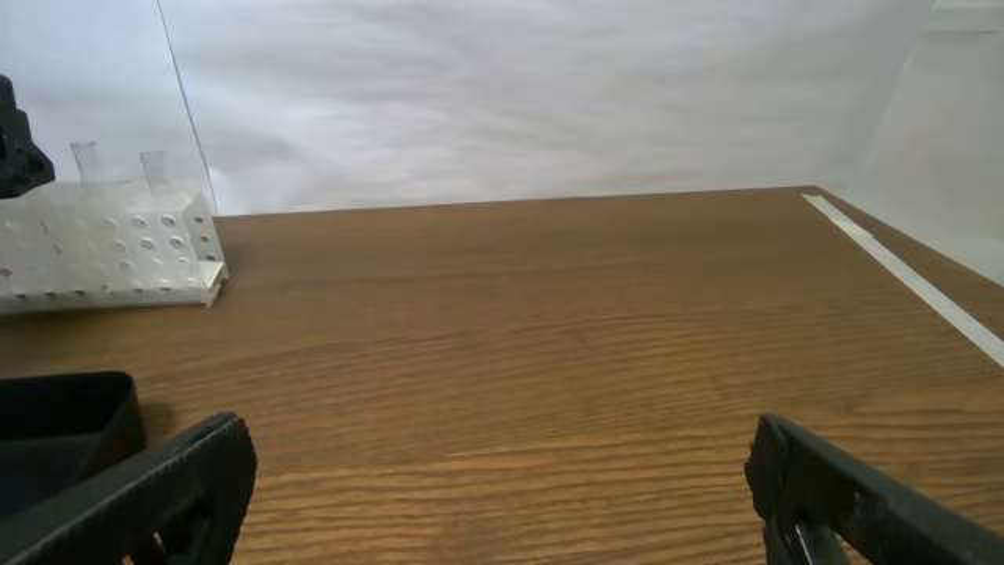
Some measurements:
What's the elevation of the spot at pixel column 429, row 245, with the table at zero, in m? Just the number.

0.000

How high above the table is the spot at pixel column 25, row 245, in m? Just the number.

0.064

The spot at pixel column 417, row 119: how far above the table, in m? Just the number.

0.103

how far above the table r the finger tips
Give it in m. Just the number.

0.176

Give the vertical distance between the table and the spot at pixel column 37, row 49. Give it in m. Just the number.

0.178

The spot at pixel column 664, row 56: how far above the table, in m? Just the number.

0.169

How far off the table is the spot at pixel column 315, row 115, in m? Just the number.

0.111

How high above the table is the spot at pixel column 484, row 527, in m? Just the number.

0.000

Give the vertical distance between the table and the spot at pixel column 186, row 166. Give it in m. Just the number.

0.059

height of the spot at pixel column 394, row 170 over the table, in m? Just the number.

0.044

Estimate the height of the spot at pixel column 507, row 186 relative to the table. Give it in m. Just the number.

0.018

